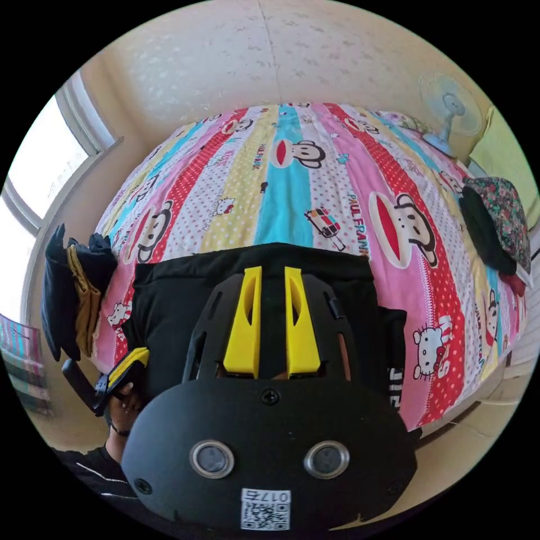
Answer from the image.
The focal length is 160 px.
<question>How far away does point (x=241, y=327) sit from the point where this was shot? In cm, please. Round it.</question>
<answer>7 centimeters</answer>
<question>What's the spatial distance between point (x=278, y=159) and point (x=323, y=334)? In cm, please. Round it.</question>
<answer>45 centimeters</answer>
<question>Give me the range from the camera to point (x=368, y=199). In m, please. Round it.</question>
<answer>0.29 meters</answer>
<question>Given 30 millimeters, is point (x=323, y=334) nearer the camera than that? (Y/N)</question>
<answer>N</answer>
